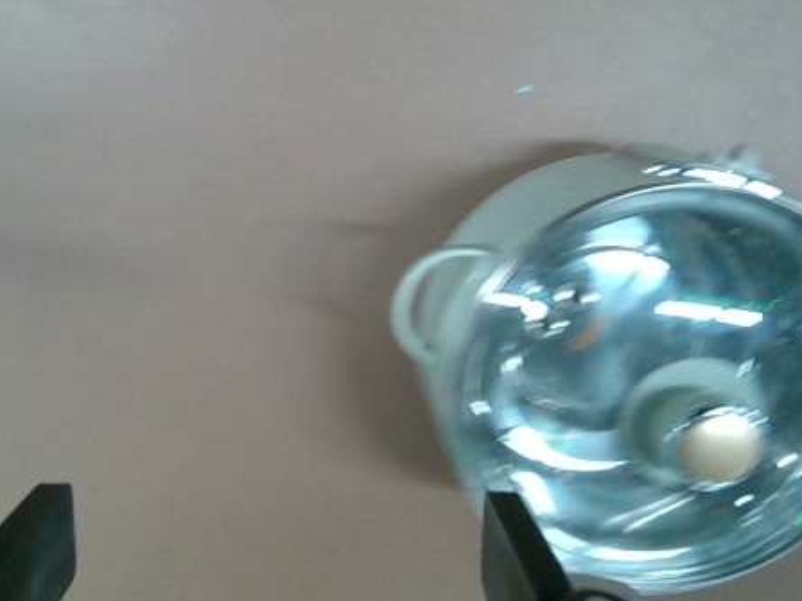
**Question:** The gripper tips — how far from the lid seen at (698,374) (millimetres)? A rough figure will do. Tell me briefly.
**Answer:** 279 mm in a straight line.

